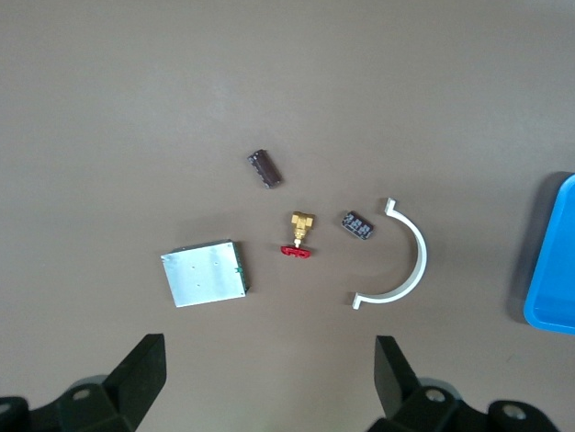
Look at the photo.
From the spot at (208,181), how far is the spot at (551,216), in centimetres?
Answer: 55.8 cm
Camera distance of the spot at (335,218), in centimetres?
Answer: 61.2 cm
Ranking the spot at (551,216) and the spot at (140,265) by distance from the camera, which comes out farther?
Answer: The spot at (140,265)
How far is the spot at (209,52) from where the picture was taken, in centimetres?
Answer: 58.2 cm
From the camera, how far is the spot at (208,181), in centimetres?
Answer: 62.2 cm
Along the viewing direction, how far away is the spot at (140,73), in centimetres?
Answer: 59.9 cm
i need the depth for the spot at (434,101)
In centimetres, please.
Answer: 56.2 cm
